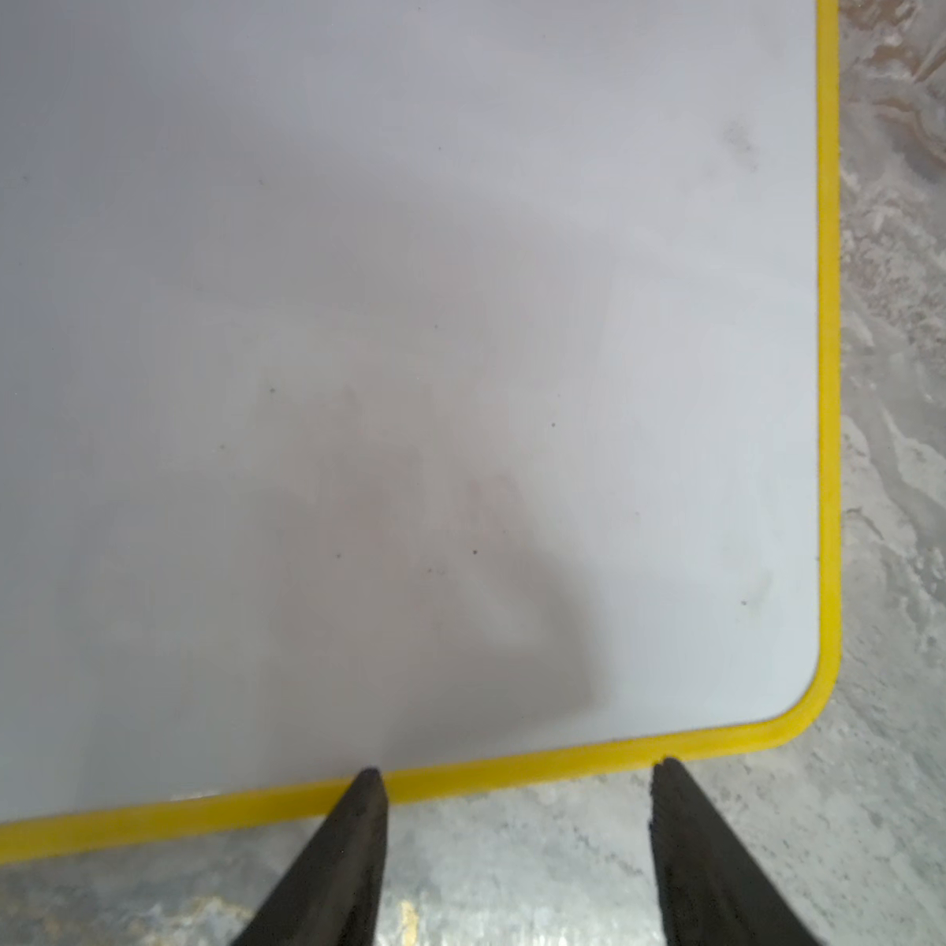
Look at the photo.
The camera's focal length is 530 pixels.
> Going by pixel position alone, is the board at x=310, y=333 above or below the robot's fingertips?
above
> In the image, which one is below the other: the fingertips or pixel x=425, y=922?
pixel x=425, y=922
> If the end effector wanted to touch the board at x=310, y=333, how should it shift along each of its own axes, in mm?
left 39 mm, then up 67 mm, then forward 37 mm
